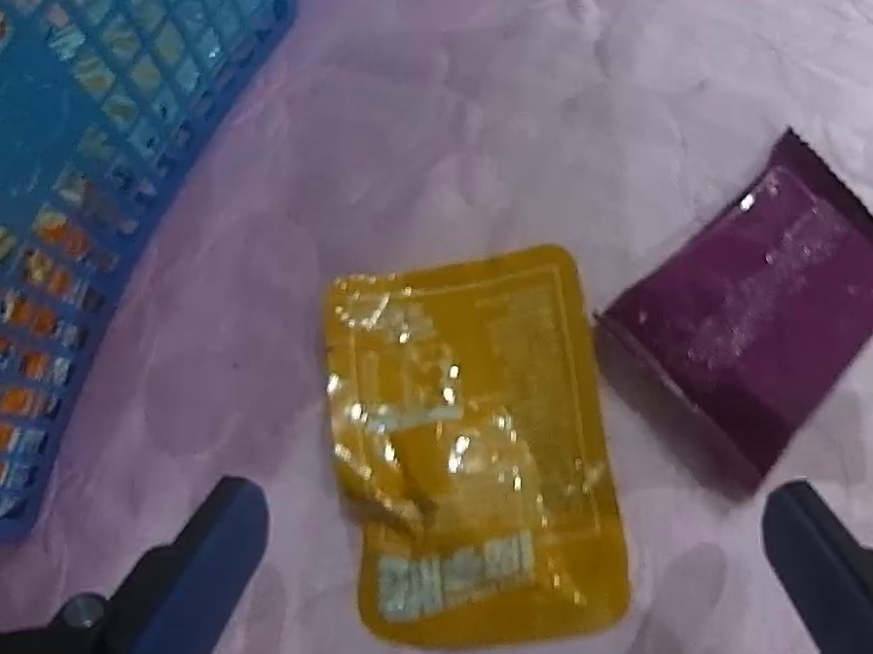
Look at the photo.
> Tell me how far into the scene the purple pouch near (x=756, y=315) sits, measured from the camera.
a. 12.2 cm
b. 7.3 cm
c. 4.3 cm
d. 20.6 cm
a
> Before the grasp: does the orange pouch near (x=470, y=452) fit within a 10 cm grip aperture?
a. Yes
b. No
a
